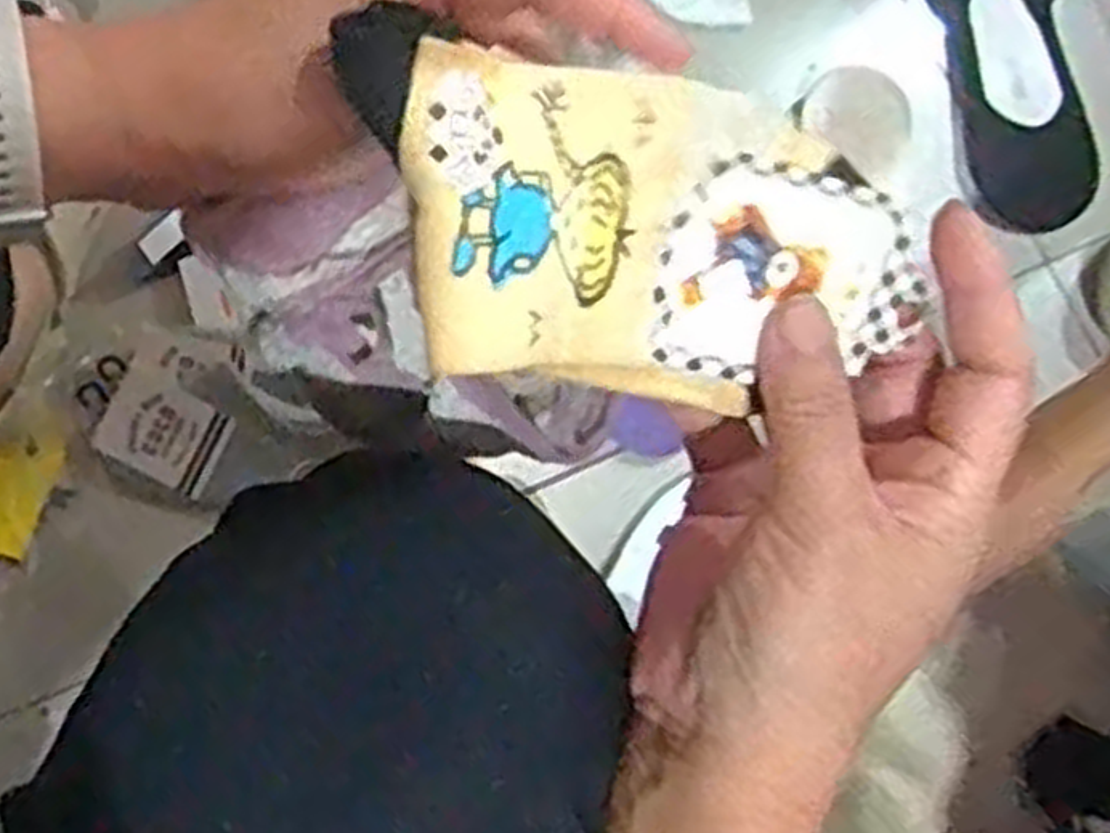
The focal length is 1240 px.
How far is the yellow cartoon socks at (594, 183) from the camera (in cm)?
32.0
